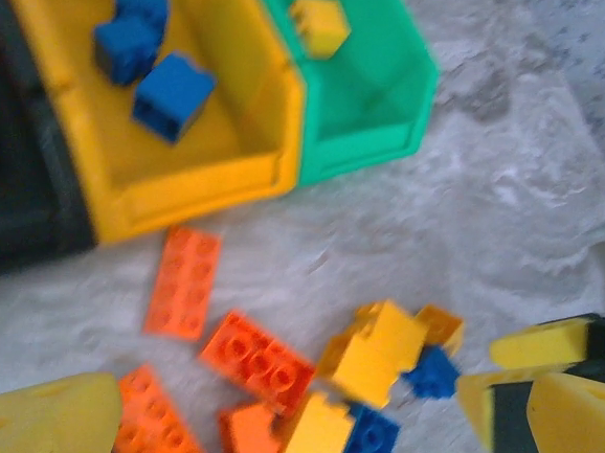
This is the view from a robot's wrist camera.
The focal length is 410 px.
From the tips of the fingers, how far is it to the yellow-orange bin @ 143,183 (cm)?
15.8 cm

Depth of the blue lego @ 172,94 from the viewer (cm)?
24.1 cm

which way to nudge the arm for the green bin @ 370,95, left or right
right

Approach-axis distance from fingertips to the blue brick @ 434,375, please. (Unit: cm)
14.1 cm

Can you tell how far the green bin @ 370,95 is from the camera (cm)?
34.1 cm

Tell me the sideways offset of the blue lego @ 172,94 relative to the end effector. (Unit: cm)
left: 9.0 cm

Give the vertical distance between the gripper's pointing direction and the green bin @ 370,95 in the hand-mounted camera view. (Unit: cm)
up: 3.5 cm

